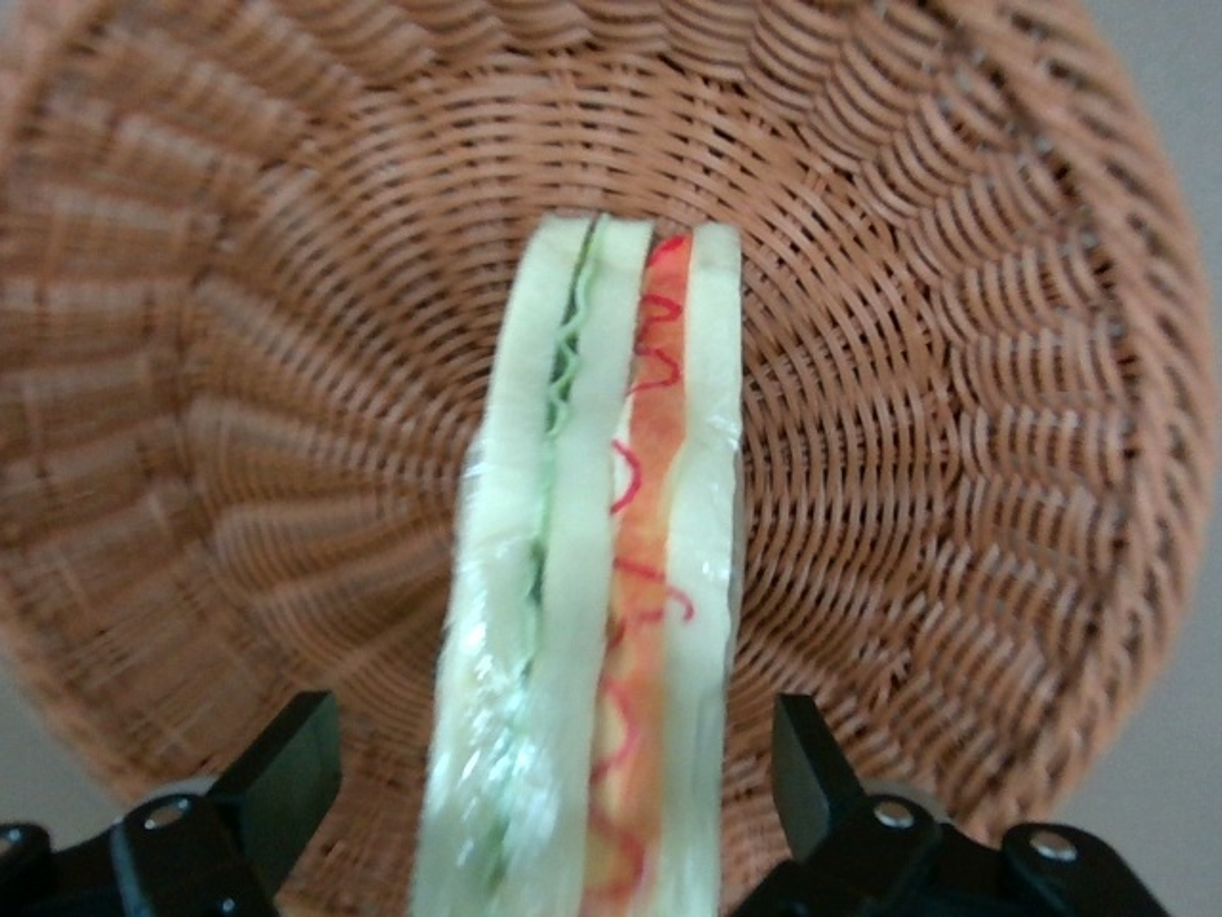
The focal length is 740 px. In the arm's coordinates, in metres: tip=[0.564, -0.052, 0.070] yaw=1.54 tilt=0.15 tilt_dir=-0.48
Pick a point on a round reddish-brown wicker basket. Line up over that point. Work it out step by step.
Round reddish-brown wicker basket: pixel (273, 201)
Spot straight below the gripper: (561, 705)
Error right in the image ~ -0.079 m
Error up in the image ~ 0.109 m
Image right, in the arm's axes = (cos(yaw), sin(yaw)) = (cos(1.54), sin(1.54)) = (0.031, 1.000)
Image up, in the arm's axes = (-sin(yaw), cos(yaw)) = (-1.000, 0.031)
Move = error right * image right + error up * image up = -0.079 * (0.031, 1.000) + 0.109 * (-1.000, 0.031) = (-0.111, -0.076) m
New position = tip + move = (0.564, -0.052) + (-0.111, -0.076) = (0.453, -0.128) m
Length of the move = sqrt((-0.111)**2 + (-0.076)**2) = 0.135 m
Lined up before the move (within 0.02 m)? 0.135 >= 0.02, so no
